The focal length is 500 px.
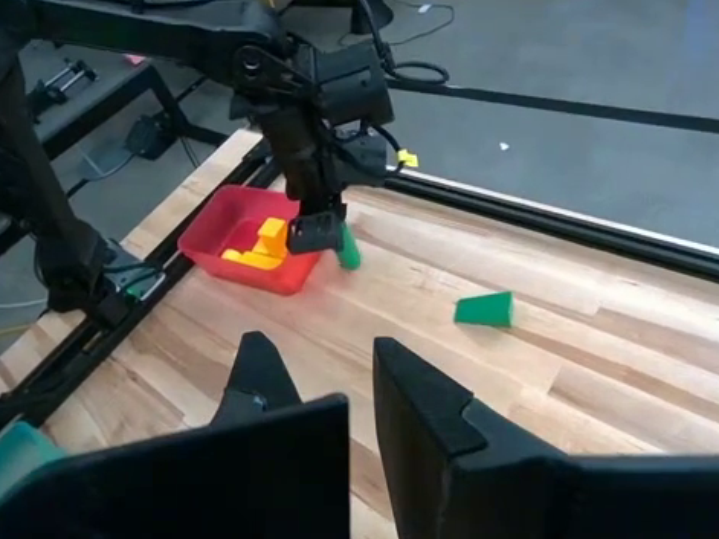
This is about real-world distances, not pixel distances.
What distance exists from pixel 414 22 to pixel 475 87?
81.3cm

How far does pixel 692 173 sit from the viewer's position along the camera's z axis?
5.395 ft

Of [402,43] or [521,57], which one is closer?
[521,57]

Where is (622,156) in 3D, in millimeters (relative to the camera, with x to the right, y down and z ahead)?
(910, -393, 1770)

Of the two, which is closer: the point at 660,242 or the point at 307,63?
the point at 307,63

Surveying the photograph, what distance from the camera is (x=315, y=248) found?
1.662ft

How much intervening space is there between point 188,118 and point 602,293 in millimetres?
2724

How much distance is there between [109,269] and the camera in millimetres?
734

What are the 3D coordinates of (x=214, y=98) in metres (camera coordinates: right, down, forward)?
(-0.849, -0.997, 2.846)

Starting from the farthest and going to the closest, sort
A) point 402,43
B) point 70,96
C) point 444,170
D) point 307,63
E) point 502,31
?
point 402,43
point 502,31
point 444,170
point 70,96
point 307,63

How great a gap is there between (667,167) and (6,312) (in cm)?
274.4

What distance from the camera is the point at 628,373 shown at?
47.5cm

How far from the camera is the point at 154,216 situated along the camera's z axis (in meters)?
0.846

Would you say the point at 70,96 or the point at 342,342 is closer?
the point at 342,342

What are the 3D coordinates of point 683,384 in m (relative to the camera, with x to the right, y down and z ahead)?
(0.289, 0.103, 0.457)

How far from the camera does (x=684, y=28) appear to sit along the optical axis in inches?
83.20

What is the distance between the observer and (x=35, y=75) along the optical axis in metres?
1.010

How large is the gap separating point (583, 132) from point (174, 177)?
6.065 ft

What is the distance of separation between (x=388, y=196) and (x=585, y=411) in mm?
382

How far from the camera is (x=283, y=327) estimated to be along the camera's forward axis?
619 millimetres

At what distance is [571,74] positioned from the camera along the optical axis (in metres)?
2.123

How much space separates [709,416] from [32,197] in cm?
67.4

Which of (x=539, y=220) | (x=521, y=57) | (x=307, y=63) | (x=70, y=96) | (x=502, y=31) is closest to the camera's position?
(x=307, y=63)
